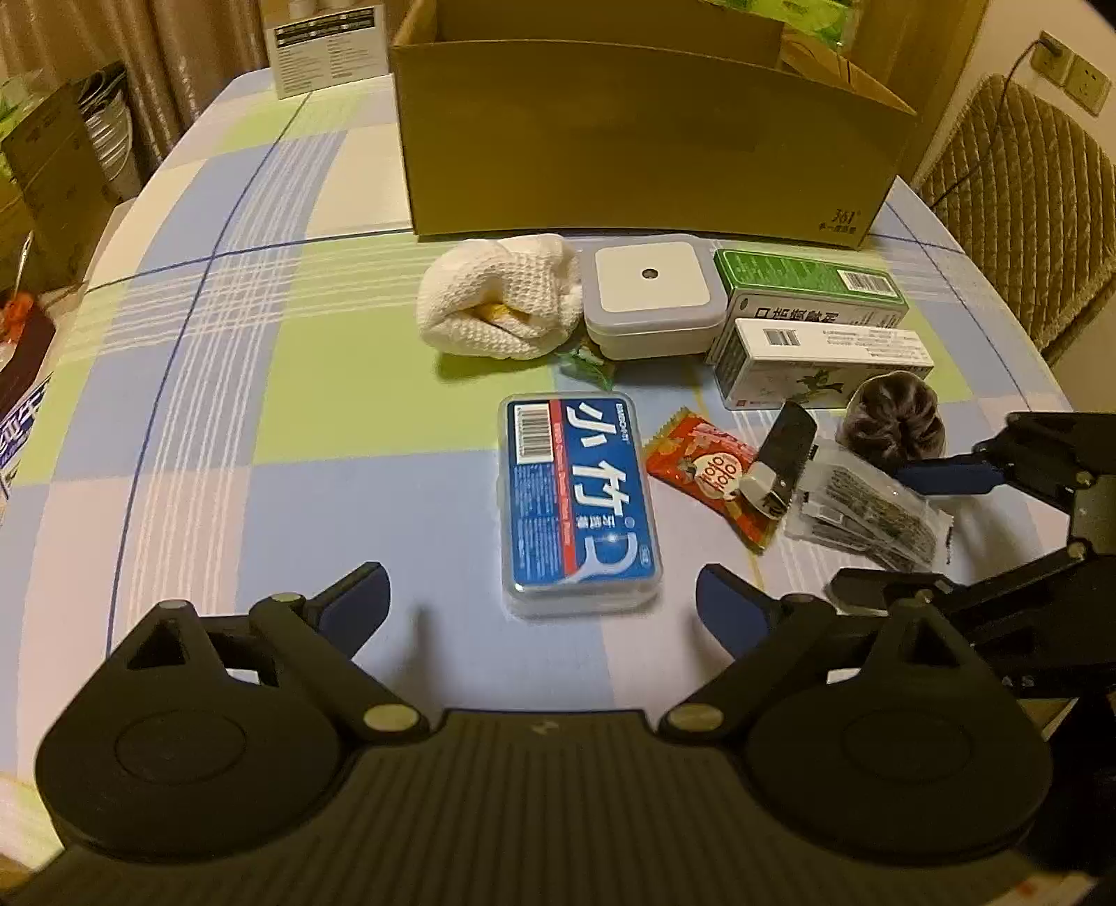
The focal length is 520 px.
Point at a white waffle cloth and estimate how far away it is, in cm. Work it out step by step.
Location: (494, 297)
Opposite edges: (494, 239), (502, 358)
Size in the image = √((502 − 494)² + (358 − 239)²) = 119 px
True size ≈ 5.5 cm
Depth = focal length × true size / size in the image = 520 × 5.5 / 119 = 24.0 cm
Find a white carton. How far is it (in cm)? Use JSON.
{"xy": [768, 363], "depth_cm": 22.1}
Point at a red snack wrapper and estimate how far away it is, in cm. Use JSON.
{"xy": [691, 454], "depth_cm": 22.0}
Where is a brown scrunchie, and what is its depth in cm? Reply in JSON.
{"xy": [893, 426], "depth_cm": 21.3}
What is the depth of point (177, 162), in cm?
36.5
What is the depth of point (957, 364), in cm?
28.6
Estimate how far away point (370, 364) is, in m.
0.250
